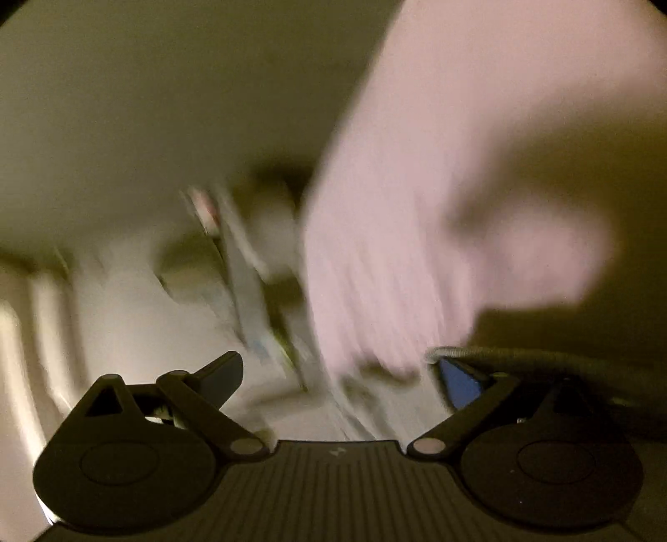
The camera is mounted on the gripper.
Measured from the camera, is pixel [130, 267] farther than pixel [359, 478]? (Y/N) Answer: Y.
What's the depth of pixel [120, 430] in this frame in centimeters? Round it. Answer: I'd say 5 centimetres.
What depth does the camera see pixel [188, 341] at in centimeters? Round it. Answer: Around 151 centimetres.
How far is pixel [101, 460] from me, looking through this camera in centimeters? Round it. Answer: Close to 4 centimetres.
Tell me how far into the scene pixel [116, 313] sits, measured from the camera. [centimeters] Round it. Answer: Somewhere near 138 centimetres.
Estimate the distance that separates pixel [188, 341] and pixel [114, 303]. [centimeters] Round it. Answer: Somewhere around 49 centimetres.
